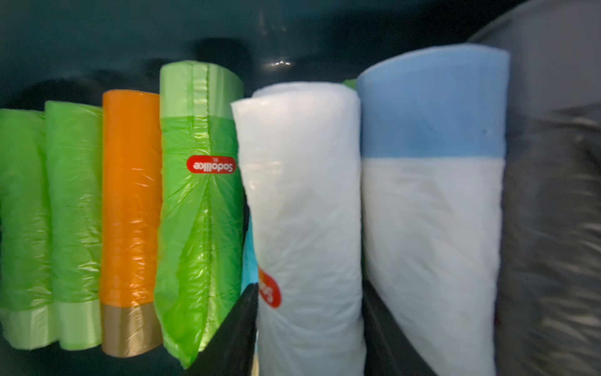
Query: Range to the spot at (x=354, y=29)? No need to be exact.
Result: 12cm
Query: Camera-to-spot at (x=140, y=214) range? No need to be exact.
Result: 12cm
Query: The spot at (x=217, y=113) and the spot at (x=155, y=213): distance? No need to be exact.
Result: 7cm
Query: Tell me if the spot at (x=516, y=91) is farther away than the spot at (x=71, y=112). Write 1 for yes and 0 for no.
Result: 0
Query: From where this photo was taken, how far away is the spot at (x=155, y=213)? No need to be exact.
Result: 12cm
